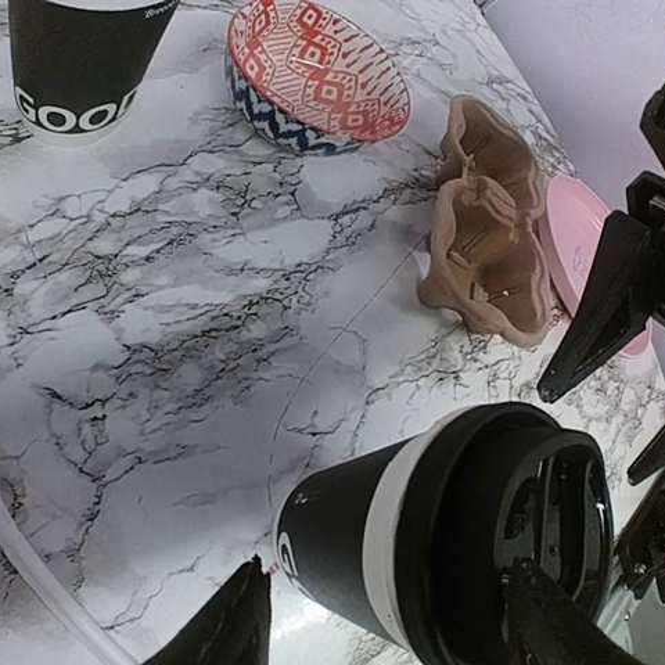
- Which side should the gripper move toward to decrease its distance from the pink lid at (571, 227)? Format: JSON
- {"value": "right"}
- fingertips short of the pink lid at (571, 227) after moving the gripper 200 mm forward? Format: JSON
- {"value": true}
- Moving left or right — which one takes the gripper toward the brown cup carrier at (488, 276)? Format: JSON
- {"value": "right"}
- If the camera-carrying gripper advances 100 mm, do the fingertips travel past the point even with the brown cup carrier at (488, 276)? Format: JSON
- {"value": false}
